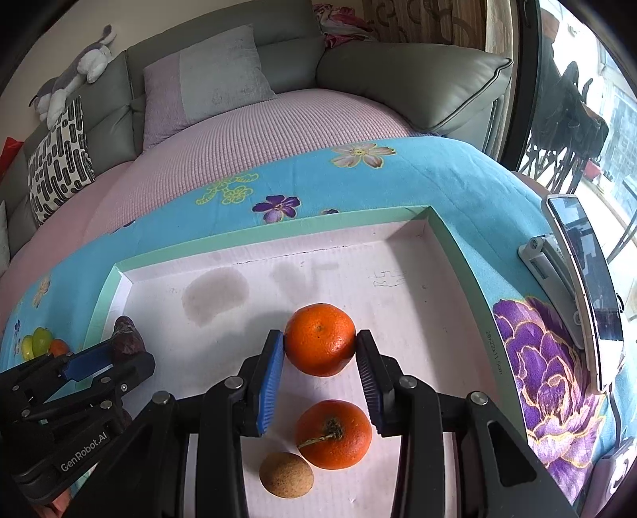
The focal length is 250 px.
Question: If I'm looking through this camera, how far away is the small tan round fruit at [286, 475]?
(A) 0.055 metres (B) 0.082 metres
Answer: B

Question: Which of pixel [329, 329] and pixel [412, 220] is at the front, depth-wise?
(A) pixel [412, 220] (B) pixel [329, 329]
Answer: B

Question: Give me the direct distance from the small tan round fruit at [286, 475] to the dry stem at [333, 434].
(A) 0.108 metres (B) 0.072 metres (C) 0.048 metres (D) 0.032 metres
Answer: D

